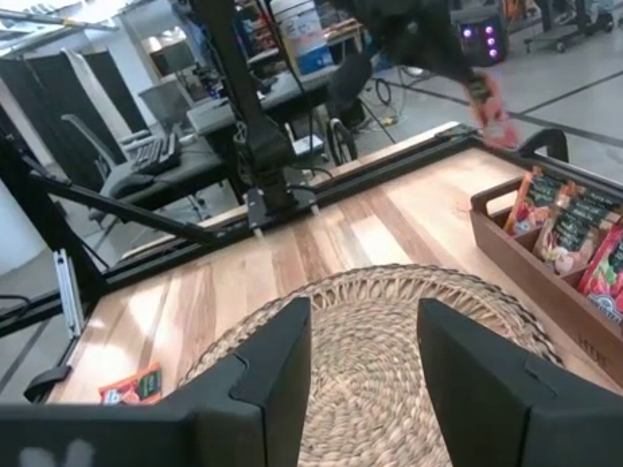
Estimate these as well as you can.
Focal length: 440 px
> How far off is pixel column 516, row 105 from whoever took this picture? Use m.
3.449
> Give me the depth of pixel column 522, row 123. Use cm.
313.6
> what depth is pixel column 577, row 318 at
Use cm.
33.8
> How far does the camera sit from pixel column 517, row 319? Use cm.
39.2
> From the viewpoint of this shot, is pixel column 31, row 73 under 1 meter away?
Nope.
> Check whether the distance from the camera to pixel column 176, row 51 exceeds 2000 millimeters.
Yep.
